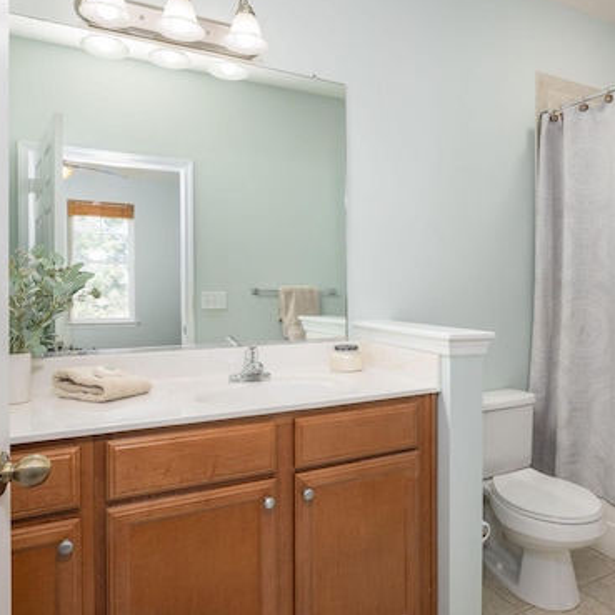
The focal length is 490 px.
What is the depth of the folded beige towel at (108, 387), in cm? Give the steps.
Endpoints: (53, 384), (151, 384)
Real size ≈ 27.7 cm
Size in pixels = 151 − 53 = 98 px
Distance = focal length × real size / size in pixels = 490 × 27.7 / 98 = 138.5 cm
